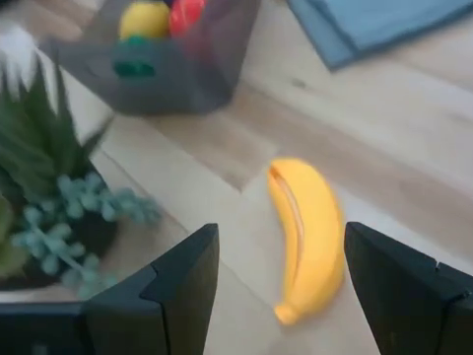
1. A sideways reach starts at the yellow lemon and ends at the banana. Which image direction is that, left or right?
Right
2. Sweeping the gripper from the image's right edge toward its left edge, which object does it meet first, the yellow lemon or the banana?
The banana
3. Cropping in from just one edge, from which edge, bottom or top, would the red tomato at (177, 24) survive longer than the banana?
Bottom
4. If this image were rotated 180 degrees, which side of the red tomato at (177, 24) would the gripper be on, left or right?
Left
5. If this were one lens of a stereo pair, which would show the smaller disparity between left and right images: the banana or the yellow lemon?
The yellow lemon
6. To make 'the banana is ___ the camera than the yellow lemon' false, which would you put in the blank, closer to or farther from?
Farther from
